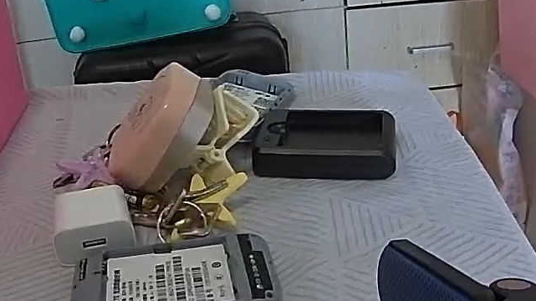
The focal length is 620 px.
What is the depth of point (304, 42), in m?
1.228
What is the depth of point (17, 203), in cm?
39.9
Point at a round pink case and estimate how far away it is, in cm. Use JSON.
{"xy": [163, 127], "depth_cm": 36.8}
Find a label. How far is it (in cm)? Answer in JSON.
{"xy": [176, 286], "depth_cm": 29.6}
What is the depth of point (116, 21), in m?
1.047
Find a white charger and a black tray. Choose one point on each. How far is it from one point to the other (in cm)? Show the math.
White charger: pixel (92, 223), depth ≈ 33.1 cm
Black tray: pixel (326, 144), depth ≈ 40.4 cm
Difference across the image ≈ 15.0 cm
Depth difference = 40.4 - 33.1 = 7.3 cm
Straight-line distance = √(difference across the image² + depth difference²) = √(15.0² + 7.3²) = 16.7 cm
